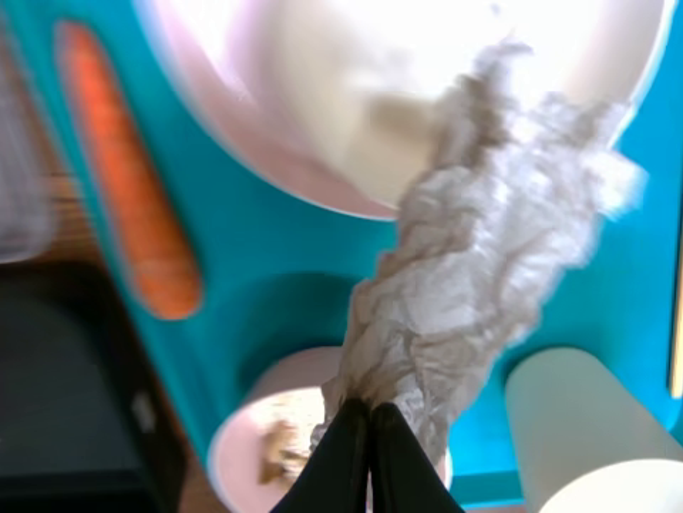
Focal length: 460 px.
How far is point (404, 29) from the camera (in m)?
0.177
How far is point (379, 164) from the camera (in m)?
0.198
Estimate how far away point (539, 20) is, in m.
0.174
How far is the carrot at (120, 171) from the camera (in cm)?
18.2
